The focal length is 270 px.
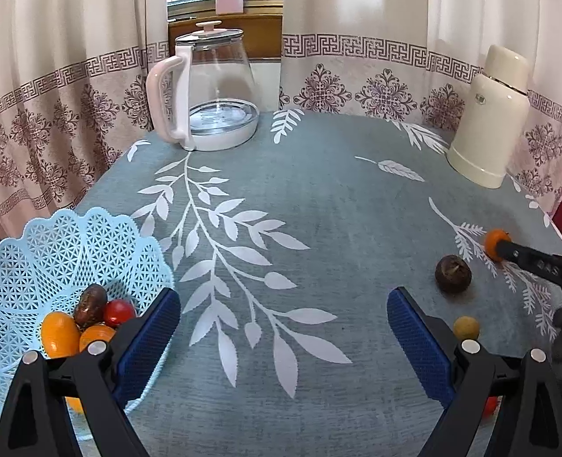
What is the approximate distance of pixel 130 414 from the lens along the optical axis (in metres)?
0.140

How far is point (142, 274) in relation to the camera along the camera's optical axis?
21.2 cm

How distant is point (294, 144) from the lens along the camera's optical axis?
16.85 inches

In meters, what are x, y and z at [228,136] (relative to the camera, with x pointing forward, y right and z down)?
(0.407, -0.084, -0.146)

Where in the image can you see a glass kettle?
(214, 91)

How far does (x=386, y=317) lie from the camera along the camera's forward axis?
0.216 metres

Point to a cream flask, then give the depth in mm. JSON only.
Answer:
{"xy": [492, 117], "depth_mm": 308}

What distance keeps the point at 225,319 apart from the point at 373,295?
0.432 feet

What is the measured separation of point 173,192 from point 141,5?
484 millimetres

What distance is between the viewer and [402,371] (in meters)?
0.178

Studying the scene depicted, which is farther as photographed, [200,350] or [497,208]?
[497,208]

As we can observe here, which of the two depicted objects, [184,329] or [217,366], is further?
[184,329]

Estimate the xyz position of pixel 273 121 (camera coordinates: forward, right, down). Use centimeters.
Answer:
(49.1, -1.4, -20.3)

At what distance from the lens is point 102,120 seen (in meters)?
0.539

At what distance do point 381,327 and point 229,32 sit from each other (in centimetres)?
42.9

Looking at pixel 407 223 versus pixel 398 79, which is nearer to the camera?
pixel 407 223

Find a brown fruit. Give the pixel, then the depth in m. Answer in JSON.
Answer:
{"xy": [453, 275], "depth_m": 0.221}

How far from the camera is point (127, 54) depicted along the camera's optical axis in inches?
17.03

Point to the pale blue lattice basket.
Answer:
[42, 254]

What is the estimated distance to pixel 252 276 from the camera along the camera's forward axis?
0.808 feet

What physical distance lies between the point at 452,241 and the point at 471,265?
3.9 centimetres
